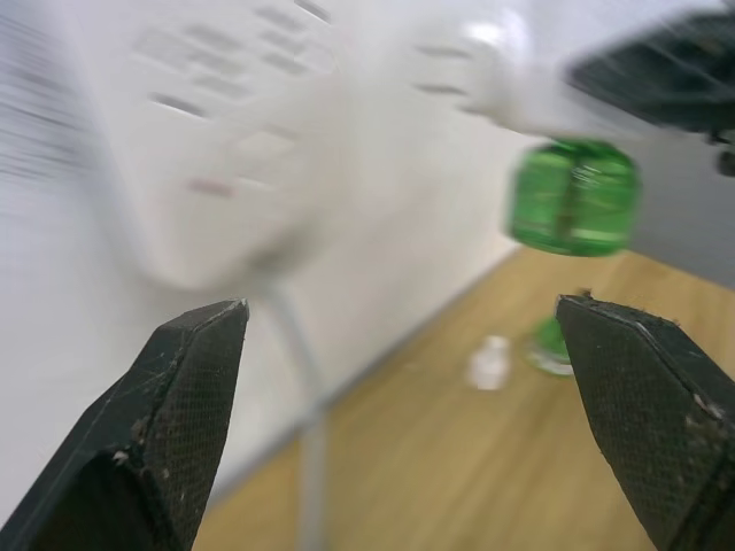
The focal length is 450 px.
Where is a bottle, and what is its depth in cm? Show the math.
Location: (575, 184)
Endpoints: (516, 189), (634, 205)
Size in the image = √((634 - 516)² + (205 - 189)²) = 119 px
True size ≈ 4.1 cm
Distance = focal length · true size / size in the image = 450 · 4.1 / 119 = 15.5 cm
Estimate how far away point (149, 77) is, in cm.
10.9
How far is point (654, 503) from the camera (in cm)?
6.8
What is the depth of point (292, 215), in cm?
18.8
